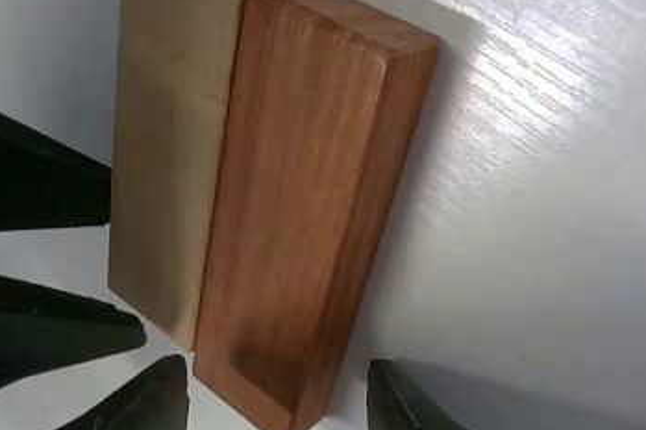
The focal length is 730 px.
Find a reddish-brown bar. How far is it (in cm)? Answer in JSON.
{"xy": [332, 73], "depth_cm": 11.0}
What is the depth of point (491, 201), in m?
0.118
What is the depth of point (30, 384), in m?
0.263
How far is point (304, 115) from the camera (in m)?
0.116
